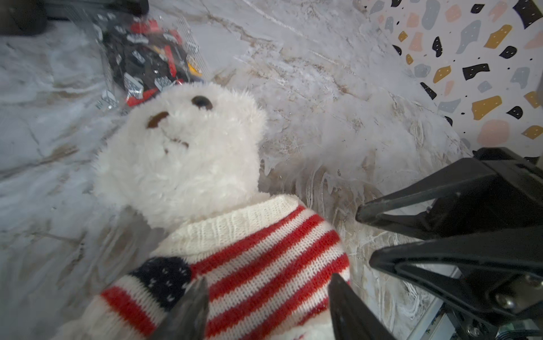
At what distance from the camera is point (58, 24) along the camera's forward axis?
0.218 metres

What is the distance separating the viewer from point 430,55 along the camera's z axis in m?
0.505

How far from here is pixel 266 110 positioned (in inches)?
10.93

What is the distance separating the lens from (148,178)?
12.1 centimetres

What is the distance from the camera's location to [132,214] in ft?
0.588

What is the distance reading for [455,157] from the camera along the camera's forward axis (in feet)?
1.345

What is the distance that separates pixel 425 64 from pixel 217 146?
661 mm

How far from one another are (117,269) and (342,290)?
0.181m

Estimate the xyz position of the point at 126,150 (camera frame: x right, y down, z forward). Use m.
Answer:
(-0.093, -0.017, 0.125)

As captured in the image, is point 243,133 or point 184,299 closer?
point 184,299

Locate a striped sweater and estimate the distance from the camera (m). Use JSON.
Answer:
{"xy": [264, 253], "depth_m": 0.122}

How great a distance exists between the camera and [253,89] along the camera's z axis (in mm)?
283

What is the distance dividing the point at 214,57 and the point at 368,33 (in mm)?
425

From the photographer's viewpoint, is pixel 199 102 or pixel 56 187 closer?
pixel 199 102

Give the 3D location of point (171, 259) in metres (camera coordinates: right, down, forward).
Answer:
(-0.057, 0.044, 0.113)

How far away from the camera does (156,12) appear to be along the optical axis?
0.273m

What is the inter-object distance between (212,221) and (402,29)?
0.713 meters

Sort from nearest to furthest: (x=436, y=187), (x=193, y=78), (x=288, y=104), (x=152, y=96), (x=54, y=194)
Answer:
(x=436, y=187) < (x=54, y=194) < (x=152, y=96) < (x=193, y=78) < (x=288, y=104)
